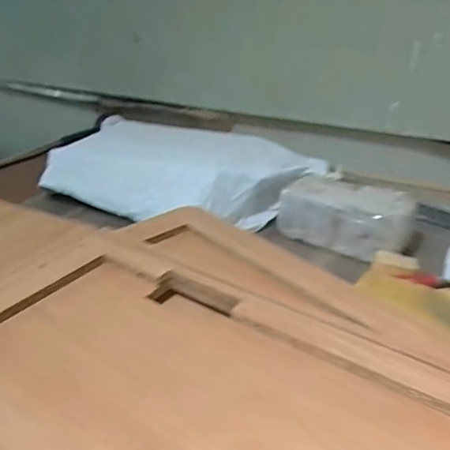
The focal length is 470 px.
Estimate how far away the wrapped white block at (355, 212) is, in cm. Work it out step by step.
Edge pixels: (278, 206), (412, 232)
Actual size ≈ 25.6 cm
Apparent size = √((412 - 278)² + (232 - 206)²) = 136 px
Distance from the camera = focal length × actual size / apparent size = 470 × 25.6 / 136 = 88.5 cm
